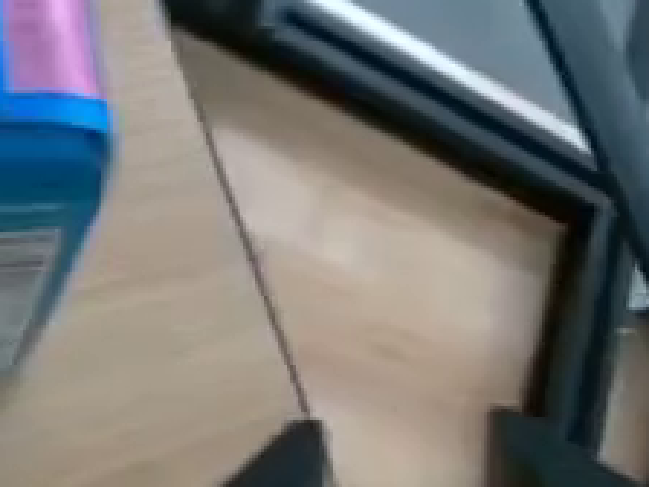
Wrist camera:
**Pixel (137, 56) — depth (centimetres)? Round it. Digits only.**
25

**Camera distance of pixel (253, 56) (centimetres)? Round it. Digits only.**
31

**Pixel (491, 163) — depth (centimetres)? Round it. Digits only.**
33

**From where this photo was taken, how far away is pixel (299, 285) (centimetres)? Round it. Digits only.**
30

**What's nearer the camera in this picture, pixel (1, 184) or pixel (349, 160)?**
pixel (1, 184)

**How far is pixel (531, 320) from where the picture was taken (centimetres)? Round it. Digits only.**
32

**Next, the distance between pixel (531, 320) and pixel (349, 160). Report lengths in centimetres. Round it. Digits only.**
8

